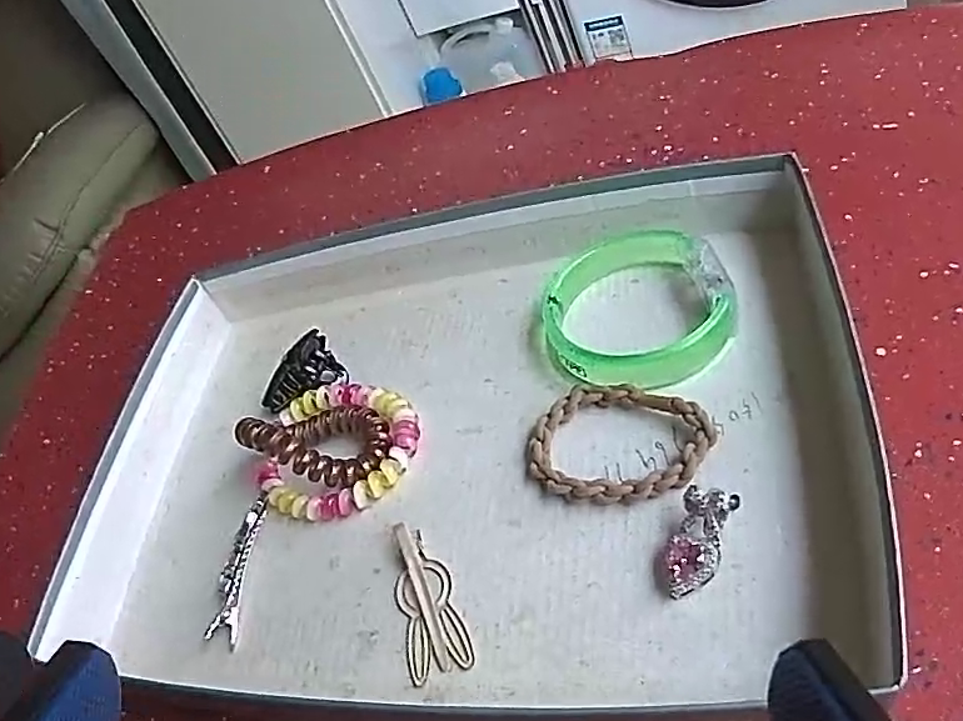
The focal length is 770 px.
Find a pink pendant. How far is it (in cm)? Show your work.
Pixel: (698, 544)
Endpoints: (674, 599), (715, 489)
Span in pixels = sqrt((715 - 674)**2 + (599 - 489)**2) = 117 px
Actual span ~ 3.4 cm
Depth = focal length * actual span / span in pixels = 770 * 3.4 / 117 = 22.4 cm
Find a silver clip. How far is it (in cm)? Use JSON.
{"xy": [238, 570], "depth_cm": 28.0}
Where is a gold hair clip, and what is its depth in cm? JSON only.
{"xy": [430, 621], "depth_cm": 24.1}
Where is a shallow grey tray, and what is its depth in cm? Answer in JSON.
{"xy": [849, 382], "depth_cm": 20.8}
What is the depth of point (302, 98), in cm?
102.4
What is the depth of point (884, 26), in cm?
35.4
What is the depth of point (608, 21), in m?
1.13
